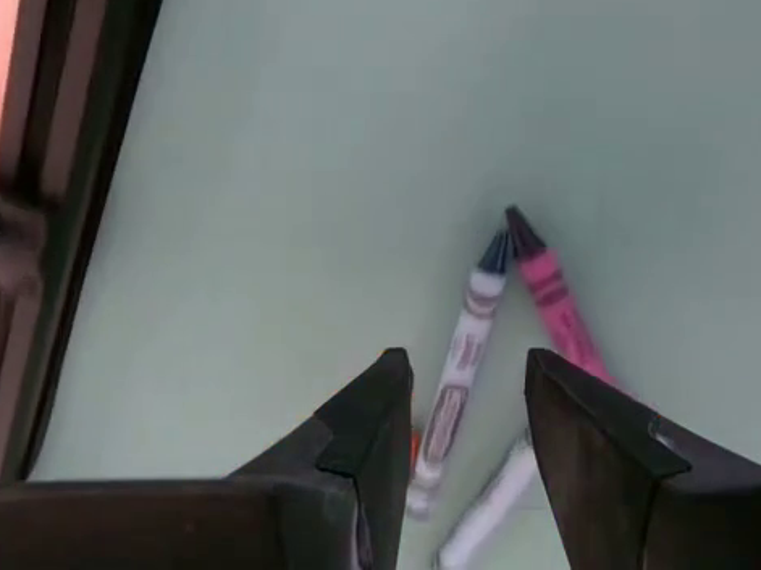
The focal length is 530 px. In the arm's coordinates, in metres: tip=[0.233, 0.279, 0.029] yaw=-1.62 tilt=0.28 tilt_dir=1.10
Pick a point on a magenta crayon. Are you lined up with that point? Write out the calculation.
Magenta crayon: at (535, 257)
Spot straight below the gripper: (493, 320)
Offset right in the image ≈ 0.011 m
Offset up in the image ≈ 0.019 m
Image right, in the arm's axes = (cos(yaw), sin(yaw)) = (cos(-1.62), sin(-1.62)) = (-0.049, -0.999)
Image up, in the arm's axes = (-sin(yaw), cos(yaw)) = (0.999, -0.049)
Move = offset right * image right + offset up * image up = 0.011 * (-0.049, -0.999) + 0.019 * (0.999, -0.049) = (0.018, -0.012) m
Target = tip + move = (0.233, 0.279) + (0.018, -0.012) = (0.251, 0.267) m
Length of the move = sqrt(0.018^2 + (-0.012)^2) = 0.022 m
Lined up (within 0.02 m)? 0.022 >= 0.02, so no
